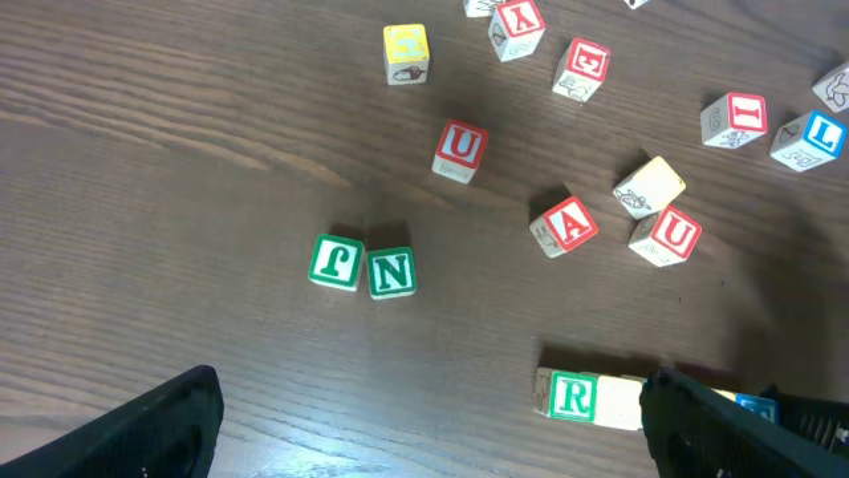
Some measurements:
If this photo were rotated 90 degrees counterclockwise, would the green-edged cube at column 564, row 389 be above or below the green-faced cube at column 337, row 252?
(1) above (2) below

1

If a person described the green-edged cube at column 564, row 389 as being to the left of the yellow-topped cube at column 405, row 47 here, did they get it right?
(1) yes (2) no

2

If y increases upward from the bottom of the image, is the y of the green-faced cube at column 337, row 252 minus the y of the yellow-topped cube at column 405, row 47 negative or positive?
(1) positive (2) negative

2

